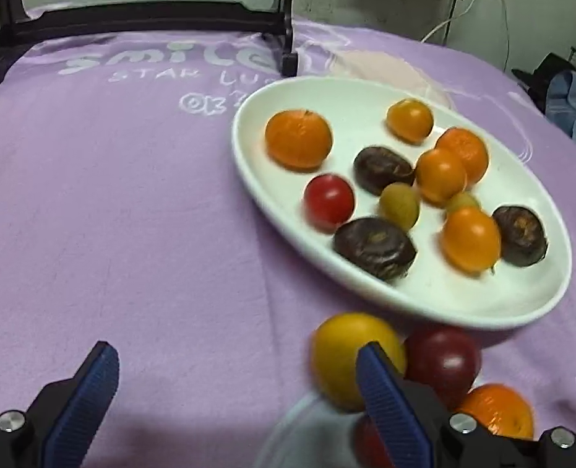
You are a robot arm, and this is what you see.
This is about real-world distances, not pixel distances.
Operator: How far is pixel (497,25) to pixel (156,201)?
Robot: About 132.6 centimeters.
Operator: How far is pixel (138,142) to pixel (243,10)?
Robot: About 25.1 centimeters.
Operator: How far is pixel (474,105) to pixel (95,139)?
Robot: About 41.0 centimeters.
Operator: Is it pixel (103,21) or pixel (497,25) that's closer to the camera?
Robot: Pixel (103,21).
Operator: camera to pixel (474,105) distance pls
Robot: About 40.6 centimeters.
